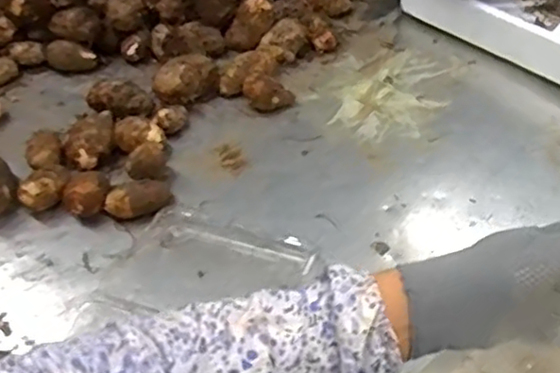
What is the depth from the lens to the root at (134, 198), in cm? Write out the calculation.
Opposite edges: (103, 208), (171, 190)
Real size across the line of sight ≈ 7.2 cm
Apparent size = sqrt((171 - 103)^2 + (208 - 190)^2) = 70 px
Focal length ≈ 650 px
Distance from the camera = focal length * real size / apparent size = 650 * 7.2 / 70 = 66.9 cm
